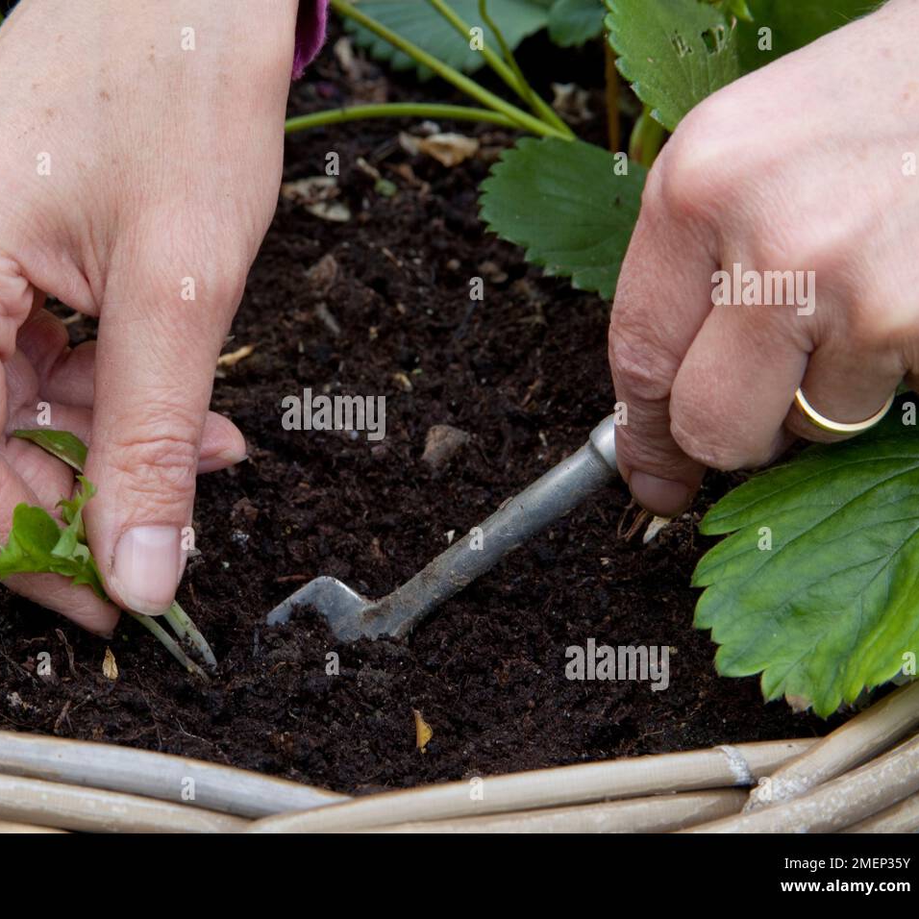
1. I'd like the distance from the camera to the green stem at (396, 112). Measure in centimeters. Round it.
52 cm
2. the depth at the weeding tool, in centimeters? Round it.
41 cm
3. What is the distance between the camera and the serrated green leaf at (566, 208), in centimeters? Round it.
50 cm
